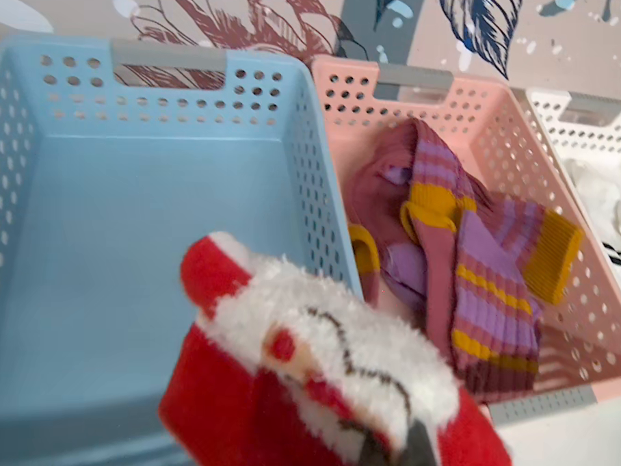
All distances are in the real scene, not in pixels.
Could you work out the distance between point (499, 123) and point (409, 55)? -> I'd say 12.6 cm.
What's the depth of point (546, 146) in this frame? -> It's 40.7 cm away.
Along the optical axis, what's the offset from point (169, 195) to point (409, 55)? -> It's 9.9 cm farther away.
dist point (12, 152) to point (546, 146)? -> Around 42.8 cm, point to point.
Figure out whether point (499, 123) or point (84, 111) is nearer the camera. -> Point (84, 111) is in front.
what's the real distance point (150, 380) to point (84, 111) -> roughly 20.3 cm
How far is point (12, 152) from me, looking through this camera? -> Its depth is about 34.2 cm.
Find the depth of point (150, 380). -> I'd estimate 32.1 cm.
